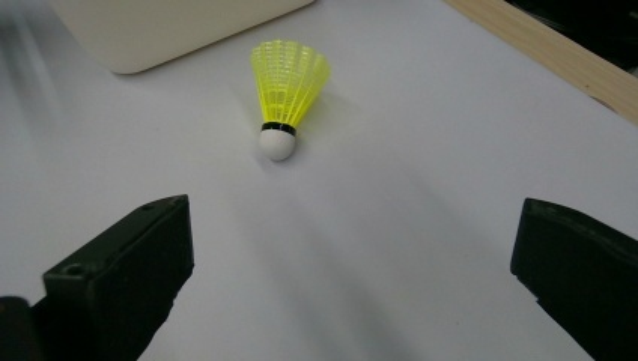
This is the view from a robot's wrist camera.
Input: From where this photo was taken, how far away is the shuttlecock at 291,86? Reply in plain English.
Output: Around 24.1 cm.
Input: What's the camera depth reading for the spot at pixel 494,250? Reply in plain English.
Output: 22.2 cm from the camera.
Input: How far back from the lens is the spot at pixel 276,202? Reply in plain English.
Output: Estimated at 23.8 cm.
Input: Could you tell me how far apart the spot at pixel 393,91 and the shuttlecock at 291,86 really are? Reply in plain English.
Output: Roughly 10.4 cm.
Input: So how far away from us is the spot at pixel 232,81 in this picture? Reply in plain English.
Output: Depth: 29.8 cm.
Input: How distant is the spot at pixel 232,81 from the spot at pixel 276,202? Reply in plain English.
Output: Roughly 13.0 cm in a straight line.
